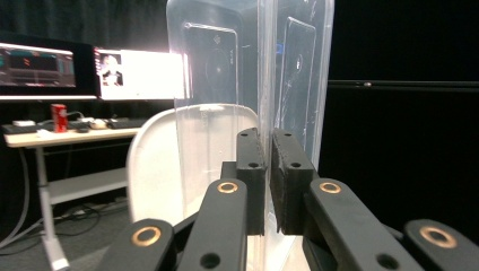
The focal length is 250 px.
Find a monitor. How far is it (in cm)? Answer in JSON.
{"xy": [46, 66], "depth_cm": 137.3}
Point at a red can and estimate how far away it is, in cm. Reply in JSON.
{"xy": [59, 108], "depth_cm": 122.1}
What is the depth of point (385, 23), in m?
1.00
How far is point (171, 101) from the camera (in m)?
2.03
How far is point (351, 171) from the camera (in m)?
1.18
